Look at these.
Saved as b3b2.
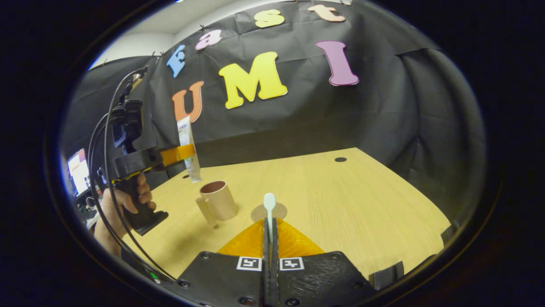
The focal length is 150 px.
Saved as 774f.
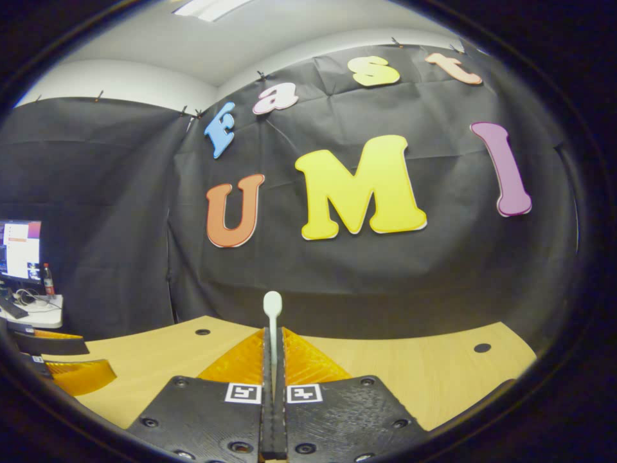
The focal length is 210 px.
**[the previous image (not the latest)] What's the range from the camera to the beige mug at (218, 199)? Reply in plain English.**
From where the picture was taken, the beige mug at (218, 199) is about 29.7 cm away.

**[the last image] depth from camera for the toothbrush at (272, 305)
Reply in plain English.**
The picture puts the toothbrush at (272, 305) at a depth of 14.5 cm.

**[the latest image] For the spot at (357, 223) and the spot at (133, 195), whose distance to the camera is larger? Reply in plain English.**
Comparing the spot at (133, 195) and the spot at (357, 223), the more distant object is the spot at (133, 195).

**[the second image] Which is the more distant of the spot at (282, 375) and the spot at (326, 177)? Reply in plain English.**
Checking the spot at (282, 375) against the spot at (326, 177), the farther from the camera turns out to be the spot at (326, 177).

